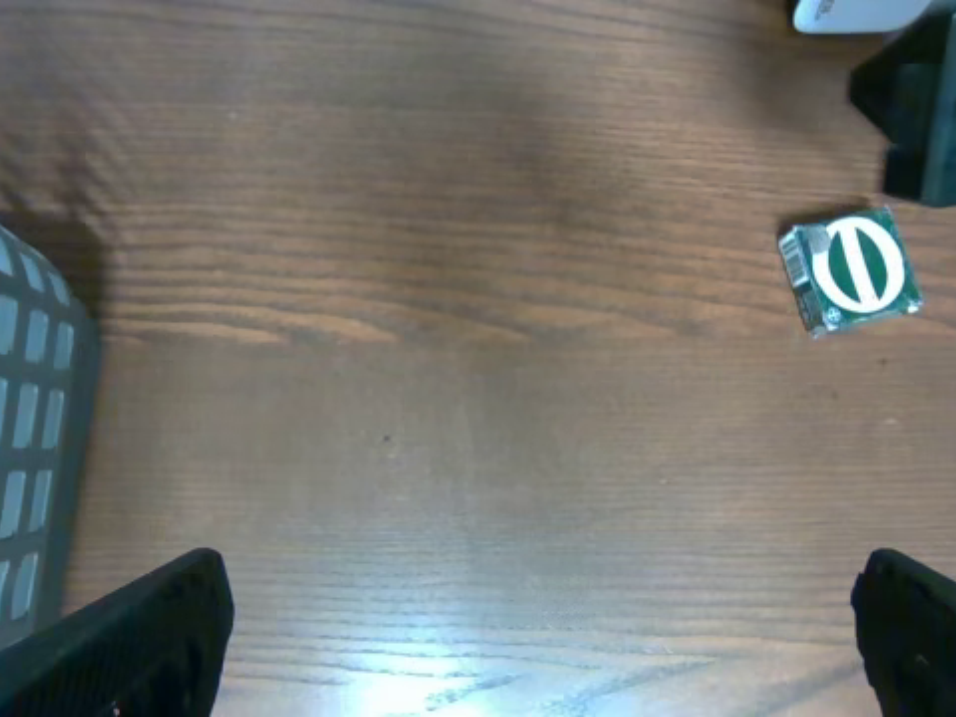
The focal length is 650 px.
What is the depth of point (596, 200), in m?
0.394
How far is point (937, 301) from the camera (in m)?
0.402
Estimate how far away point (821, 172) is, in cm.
41.0
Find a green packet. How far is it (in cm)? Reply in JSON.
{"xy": [847, 265], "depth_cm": 38.3}
